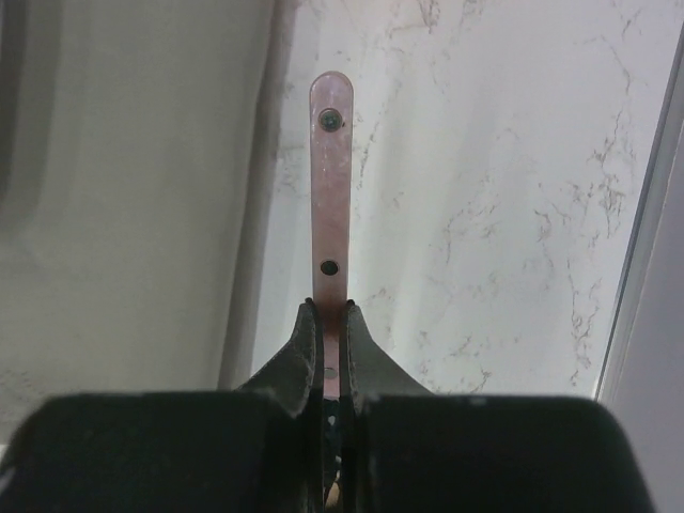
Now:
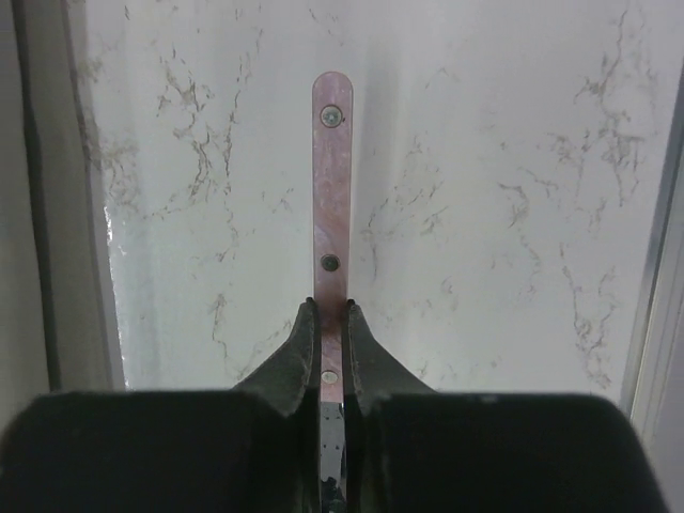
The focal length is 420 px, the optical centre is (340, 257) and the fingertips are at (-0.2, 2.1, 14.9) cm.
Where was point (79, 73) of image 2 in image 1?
[278, 88]
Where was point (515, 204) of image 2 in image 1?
[543, 226]
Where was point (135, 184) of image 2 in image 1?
[297, 172]
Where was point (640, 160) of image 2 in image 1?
[622, 209]
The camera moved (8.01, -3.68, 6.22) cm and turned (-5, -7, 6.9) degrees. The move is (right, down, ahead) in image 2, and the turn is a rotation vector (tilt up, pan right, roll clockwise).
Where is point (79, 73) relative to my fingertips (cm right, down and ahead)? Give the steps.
Same point in image 1: (278, 88)
Lens distortion: small
With the camera's turn undone = (278, 88) rotated by (5, 7, -6.9) degrees = (306, 52)
Parallax in x = 306 - 79 = 227 px
Pixels from centre = 306 - 340 = -34 px
Depth = (focal length × move right - pixels from centre × move ahead) / parallax = (420 × 8.01 - (-34) × 6.22) / 227 = (3364.2 - (-211.48)) / 227 = 3575.68 / 227 = 15.8 cm
Right of the camera ≈ -10.0 cm
Down from the camera ≈ -7.0 cm
Offset = (right, down, depth) - fingertips = (-10.0, -7.0, 15.8) - (-0.2, 2.1, 14.9) = (-9.8, -9.1, 0.9) cm
Is that point where the fingertips would close? no
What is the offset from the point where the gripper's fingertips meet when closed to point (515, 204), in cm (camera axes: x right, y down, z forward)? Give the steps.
Same point in image 1: (543, 226)
Lens distortion: small
With the camera's turn undone = (543, 226) rotated by (5, 7, -6.9) degrees = (606, 156)
Parallax in x = 606 - 515 = 91 px
Pixels from centre = 606 - 340 = 266 px
Depth = (focal length × move right - pixels from centre × move ahead) / parallax = (420 × 8.01 - 266 × 6.22) / 91 = (3364.2 - 1654.52) / 91 = 1709.68 / 91 = 18.8 cm
Right of the camera = (x - centre x) × depth / focal length = (515 - 340) × 18.8 / 420 = 7.8 cm
Down from the camera = (y - centre y) × depth / focal length = (204 - 257) × 18.8 / 420 = -2.4 cm
Offset = (right, down, depth) - fingertips = (7.8, -2.4, 18.8) - (-0.2, 2.1, 14.9) = (8.0, -4.5, 3.9) cm
Is that point where the fingertips would close? no
